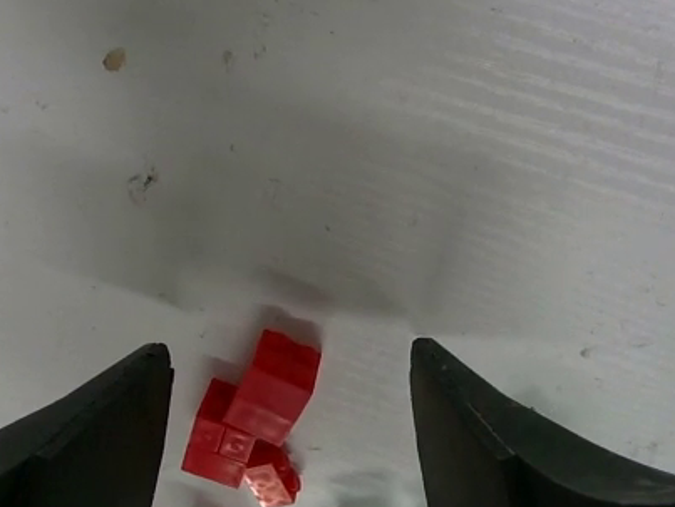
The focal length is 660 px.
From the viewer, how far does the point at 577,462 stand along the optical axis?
79mm

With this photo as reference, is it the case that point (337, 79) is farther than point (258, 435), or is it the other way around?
point (258, 435)

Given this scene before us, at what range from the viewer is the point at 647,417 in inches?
6.41

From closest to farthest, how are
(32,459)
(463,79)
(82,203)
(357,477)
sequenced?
(32,459) → (463,79) → (82,203) → (357,477)

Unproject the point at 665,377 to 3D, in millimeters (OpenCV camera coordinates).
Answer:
(77, 29, 157)

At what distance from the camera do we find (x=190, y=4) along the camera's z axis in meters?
0.131

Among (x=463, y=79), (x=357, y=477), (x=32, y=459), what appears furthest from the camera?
(x=357, y=477)

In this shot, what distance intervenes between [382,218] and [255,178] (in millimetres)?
29

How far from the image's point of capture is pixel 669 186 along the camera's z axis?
0.450ft

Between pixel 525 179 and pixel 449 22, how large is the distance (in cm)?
3.6

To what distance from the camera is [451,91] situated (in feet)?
0.437

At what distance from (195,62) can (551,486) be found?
10.6cm

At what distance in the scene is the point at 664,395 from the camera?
6.28 inches

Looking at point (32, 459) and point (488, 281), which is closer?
point (32, 459)

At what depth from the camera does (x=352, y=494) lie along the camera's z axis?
185 mm

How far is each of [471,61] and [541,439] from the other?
7.5 cm

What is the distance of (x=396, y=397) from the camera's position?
16.8 centimetres

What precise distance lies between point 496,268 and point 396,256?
0.022 meters

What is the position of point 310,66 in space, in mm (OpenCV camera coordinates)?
(-5, -38, 134)

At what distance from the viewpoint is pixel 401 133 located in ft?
0.453

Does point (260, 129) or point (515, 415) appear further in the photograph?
point (260, 129)

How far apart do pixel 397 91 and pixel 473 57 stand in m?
0.016

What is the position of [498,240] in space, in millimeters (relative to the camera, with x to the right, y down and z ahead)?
(35, -3, 146)
